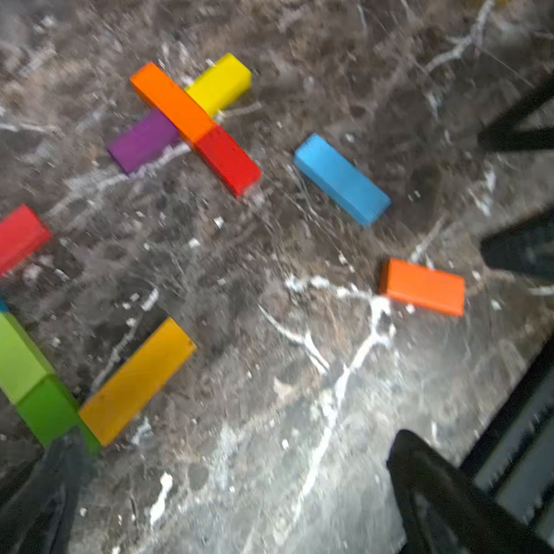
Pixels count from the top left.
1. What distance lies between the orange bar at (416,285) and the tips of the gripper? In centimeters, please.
21.7 cm
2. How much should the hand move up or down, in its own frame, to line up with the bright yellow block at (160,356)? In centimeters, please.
down 7.1 cm
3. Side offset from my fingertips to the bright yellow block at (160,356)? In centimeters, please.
left 5.2 cm
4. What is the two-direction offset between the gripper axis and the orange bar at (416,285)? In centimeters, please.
right 14.8 cm, down 3.6 cm
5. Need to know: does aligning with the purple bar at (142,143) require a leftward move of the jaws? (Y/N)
Y
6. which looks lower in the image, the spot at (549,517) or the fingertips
the spot at (549,517)
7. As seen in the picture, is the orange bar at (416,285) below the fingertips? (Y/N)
N
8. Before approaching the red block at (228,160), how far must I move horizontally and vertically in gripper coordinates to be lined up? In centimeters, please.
left 0.3 cm, up 4.4 cm
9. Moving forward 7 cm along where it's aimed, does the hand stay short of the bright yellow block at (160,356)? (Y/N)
Y
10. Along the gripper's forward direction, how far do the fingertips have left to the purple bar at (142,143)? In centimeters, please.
23.1 cm
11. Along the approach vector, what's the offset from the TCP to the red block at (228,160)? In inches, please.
8.7 in
